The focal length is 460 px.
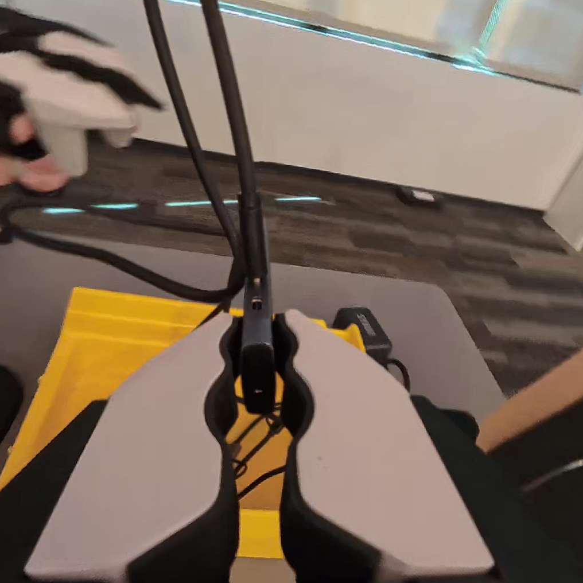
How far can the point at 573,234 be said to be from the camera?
3.152 meters

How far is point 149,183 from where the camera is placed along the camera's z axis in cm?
246.3

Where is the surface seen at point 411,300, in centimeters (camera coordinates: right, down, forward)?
(18.4, 2.2, 73.6)

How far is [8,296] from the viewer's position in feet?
1.757

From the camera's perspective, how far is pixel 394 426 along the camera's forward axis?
8.7 cm

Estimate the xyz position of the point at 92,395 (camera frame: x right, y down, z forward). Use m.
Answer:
(-0.203, 0.109, 0.449)

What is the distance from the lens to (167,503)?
0.225 ft

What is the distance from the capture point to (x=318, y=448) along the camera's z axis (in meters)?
0.081

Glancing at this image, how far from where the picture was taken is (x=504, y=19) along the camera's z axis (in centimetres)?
274.9

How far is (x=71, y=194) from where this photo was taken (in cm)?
219.3

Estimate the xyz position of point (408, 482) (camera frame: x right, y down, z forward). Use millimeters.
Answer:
(19, 32, 75)

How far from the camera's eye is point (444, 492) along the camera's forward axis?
0.073 metres
